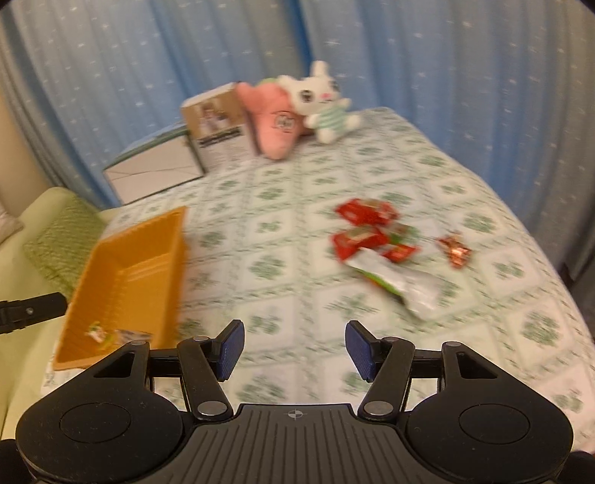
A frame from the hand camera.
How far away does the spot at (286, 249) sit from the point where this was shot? Depth: 40.3 centimetres.
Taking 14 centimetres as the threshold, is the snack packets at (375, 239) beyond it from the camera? Yes.
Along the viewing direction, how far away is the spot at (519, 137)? 72.7 centimetres from the camera.
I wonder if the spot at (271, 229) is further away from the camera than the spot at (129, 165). No.
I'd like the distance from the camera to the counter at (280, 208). Depth: 47.6 centimetres.
